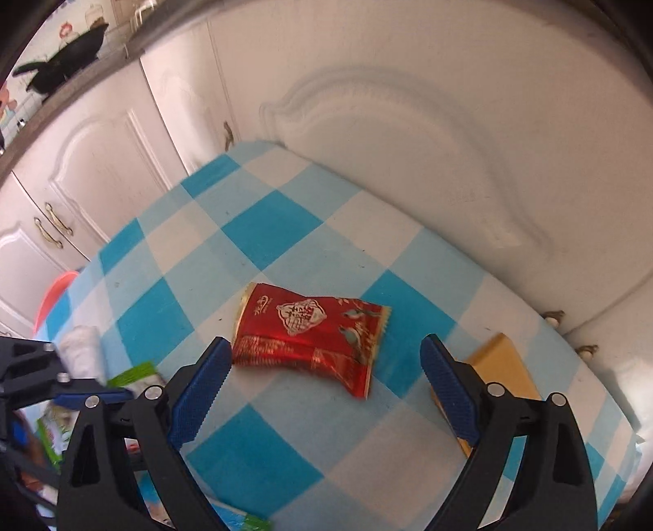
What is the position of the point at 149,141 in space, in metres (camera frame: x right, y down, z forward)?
(-0.466, -0.337, 0.467)

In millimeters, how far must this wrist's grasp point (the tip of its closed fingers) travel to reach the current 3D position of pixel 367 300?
32

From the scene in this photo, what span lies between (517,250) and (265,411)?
178mm

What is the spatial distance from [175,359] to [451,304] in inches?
6.77

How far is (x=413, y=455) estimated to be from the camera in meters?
0.097

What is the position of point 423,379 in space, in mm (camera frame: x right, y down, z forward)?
(51, 58, 119)

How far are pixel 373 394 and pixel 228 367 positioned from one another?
2.90 inches

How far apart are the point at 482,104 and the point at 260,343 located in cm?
16.5

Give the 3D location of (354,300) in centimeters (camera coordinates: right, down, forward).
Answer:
(1.4, 1.6, 13.5)

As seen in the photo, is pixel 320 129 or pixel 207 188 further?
pixel 207 188

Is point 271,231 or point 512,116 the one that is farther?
point 271,231

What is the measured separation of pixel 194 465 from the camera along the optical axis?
93mm

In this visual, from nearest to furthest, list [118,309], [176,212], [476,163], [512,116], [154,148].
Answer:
[512,116] → [476,163] → [118,309] → [176,212] → [154,148]

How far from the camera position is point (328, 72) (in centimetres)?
13.2

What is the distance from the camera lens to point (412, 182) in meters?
0.160

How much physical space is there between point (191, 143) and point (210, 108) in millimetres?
205

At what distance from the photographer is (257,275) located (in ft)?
0.508

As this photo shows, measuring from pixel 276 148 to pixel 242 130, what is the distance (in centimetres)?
7.5

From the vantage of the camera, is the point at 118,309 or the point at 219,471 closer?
the point at 219,471

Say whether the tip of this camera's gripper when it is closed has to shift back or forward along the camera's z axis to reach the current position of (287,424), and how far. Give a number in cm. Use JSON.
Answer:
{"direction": "back", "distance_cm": 2.0}

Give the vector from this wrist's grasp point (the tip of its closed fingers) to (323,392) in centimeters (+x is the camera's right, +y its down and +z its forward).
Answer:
(-0.4, 2.5, -1.1)

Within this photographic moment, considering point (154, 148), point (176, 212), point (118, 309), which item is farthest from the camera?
point (154, 148)

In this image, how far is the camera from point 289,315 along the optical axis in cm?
12.6

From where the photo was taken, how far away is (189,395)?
0.231 ft

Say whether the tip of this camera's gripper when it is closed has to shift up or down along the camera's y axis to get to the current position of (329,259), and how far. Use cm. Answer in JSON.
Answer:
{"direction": "up", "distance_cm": 4.4}

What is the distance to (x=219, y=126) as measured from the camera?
0.287m

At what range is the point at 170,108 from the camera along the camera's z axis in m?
0.369
